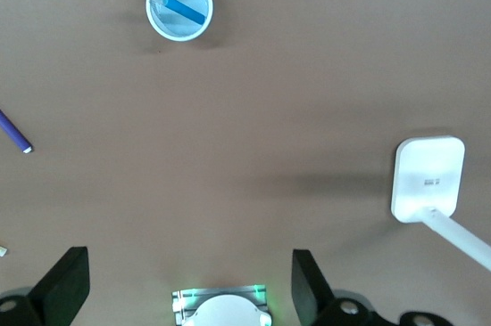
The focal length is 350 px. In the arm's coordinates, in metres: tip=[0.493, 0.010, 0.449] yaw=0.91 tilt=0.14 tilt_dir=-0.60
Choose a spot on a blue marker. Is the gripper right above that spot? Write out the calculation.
Blue marker: at (182, 7)
Where the gripper would land: (205, 99)
Error right in the picture ≈ -0.029 m
Error up in the picture ≈ 0.148 m
Picture right, in the arm's axes = (cos(yaw), sin(yaw)) = (cos(0.91), sin(0.91)) = (0.614, 0.790)
Picture up, in the arm's axes = (-sin(yaw), cos(yaw)) = (-0.790, 0.614)
Move = error right * picture right + error up * picture up = -0.029 * (0.614, 0.790) + 0.148 * (-0.790, 0.614) = (-0.135, 0.068) m
New position = tip + move = (0.493, 0.010) + (-0.135, 0.068) = (0.358, 0.078) m
Length of the move = sqrt((-0.135)^2 + 0.068^2) = 0.151 m
Lined up (within 0.02 m)? 0.151 >= 0.02, so no
